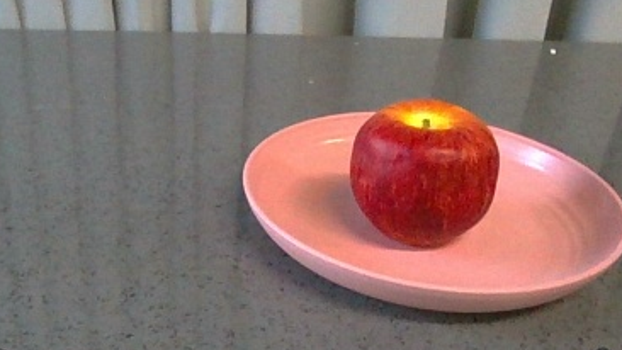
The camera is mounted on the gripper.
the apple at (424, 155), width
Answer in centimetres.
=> 6.8 cm.
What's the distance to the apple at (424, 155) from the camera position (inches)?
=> 12.1 in.
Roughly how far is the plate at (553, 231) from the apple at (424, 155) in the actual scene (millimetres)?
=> 101 mm.
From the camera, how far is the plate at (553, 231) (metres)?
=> 0.355 m.
